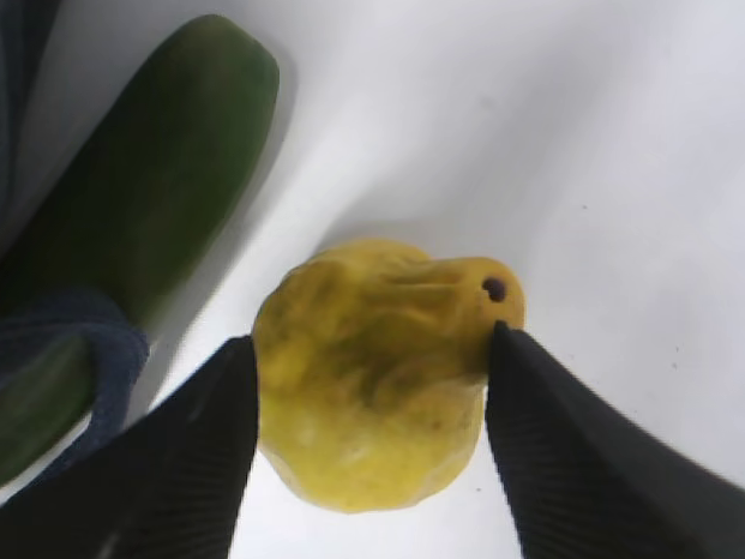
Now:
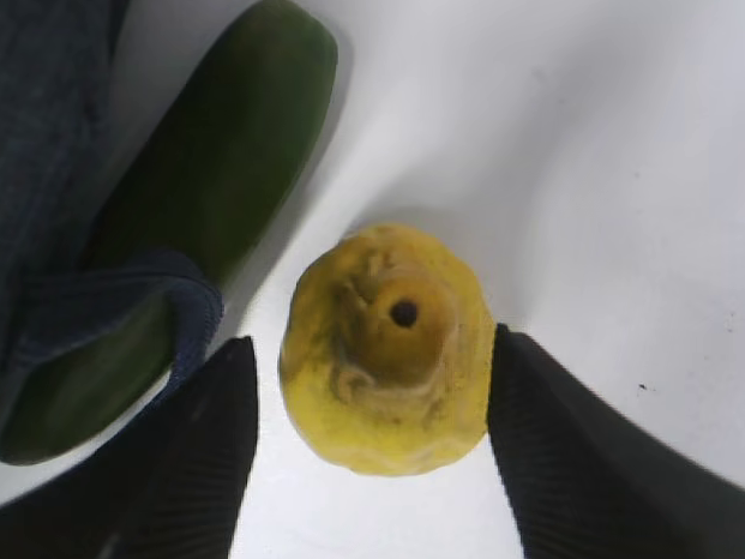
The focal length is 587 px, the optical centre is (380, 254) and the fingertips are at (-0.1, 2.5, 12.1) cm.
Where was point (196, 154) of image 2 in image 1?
[122, 179]
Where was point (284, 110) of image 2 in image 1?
[221, 134]
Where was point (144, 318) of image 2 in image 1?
[63, 356]
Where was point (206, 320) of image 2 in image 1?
[130, 360]
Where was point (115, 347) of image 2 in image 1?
[29, 390]
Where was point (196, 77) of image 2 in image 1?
[124, 97]
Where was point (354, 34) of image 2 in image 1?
[298, 54]
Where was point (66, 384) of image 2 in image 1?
out of view
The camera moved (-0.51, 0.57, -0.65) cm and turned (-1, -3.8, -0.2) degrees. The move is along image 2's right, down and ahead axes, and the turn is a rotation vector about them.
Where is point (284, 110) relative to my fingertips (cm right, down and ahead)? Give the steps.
Same point in image 1: (221, 134)
Lens distortion: small
Without the rotation = (221, 134) rotated by (1, 3.8, 0.2) degrees = (262, 125)
Shift in x = 262 - 284 = -22 px
Pixels from centre = 262 - 380 = -118 px
Depth = (focal length × move right - pixels from centre × move ahead) / shift = (587 × (-0.51) - (-118) × (-0.65)) / (-22) = (-299.37 - 76.7) / (-22) = -376.07 / (-22) = 17.1 cm
Right of the camera = (x - centre x) × depth / focal length = (284 - 380) × 17.1 / 587 = -2.8 cm
Down from the camera = (y - centre y) × depth / focal length = (110 - 254) × 17.1 / 587 = -4.2 cm
Offset = (right, down, depth) - fingertips = (-2.8, -4.2, 17.1) - (-0.1, 2.5, 12.1) = (-2.7, -6.7, 5.0) cm
Between the fingers? no
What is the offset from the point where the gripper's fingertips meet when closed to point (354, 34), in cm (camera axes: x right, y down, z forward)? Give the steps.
Same point in image 1: (298, 54)
Lens distortion: small
Without the rotation = (298, 54) rotated by (1, 3.8, 0.2) degrees = (338, 44)
Shift in x = 338 - 354 = -16 px
Pixels from centre = 338 - 380 = -42 px
Depth = (focal length × move right - pixels from centre × move ahead) / shift = (587 × (-0.51) - (-42) × (-0.65)) / (-16) = (-299.37 - 27.3) / (-16) = -326.67 / (-16) = 20.4 cm
Right of the camera = (x - centre x) × depth / focal length = (354 - 380) × 20.4 / 587 = -0.9 cm
Down from the camera = (y - centre y) × depth / focal length = (34 - 254) × 20.4 / 587 = -7.6 cm
Offset = (right, down, depth) - fingertips = (-0.9, -7.6, 20.4) - (-0.1, 2.5, 12.1) = (-0.8, -10.1, 8.3) cm
Between the fingers? no
